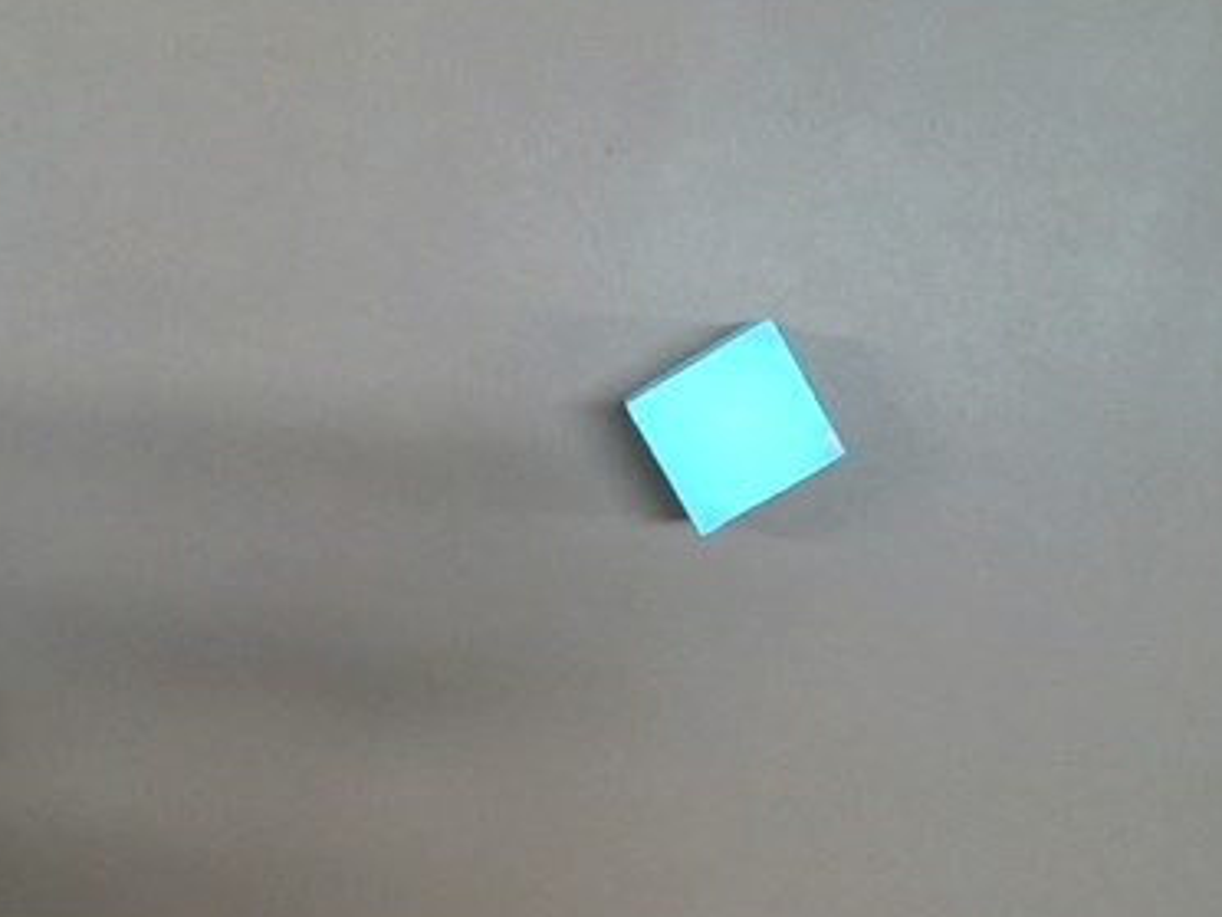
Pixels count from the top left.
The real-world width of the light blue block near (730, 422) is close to 2.3 inches.
